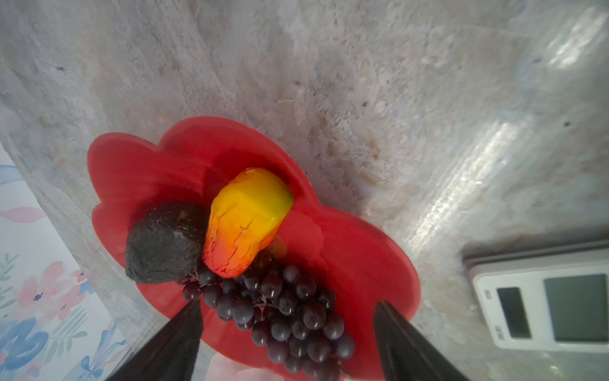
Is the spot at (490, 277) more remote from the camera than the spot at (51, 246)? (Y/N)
N
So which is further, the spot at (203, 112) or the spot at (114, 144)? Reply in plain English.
The spot at (203, 112), I'd say.
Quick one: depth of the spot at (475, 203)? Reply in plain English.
Roughly 123 millimeters.
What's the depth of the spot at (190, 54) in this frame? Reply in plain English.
Maybe 132 millimeters.
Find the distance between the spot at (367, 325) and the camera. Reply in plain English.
Estimated at 157 millimeters.
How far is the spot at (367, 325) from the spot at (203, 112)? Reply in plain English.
About 187 millimeters apart.
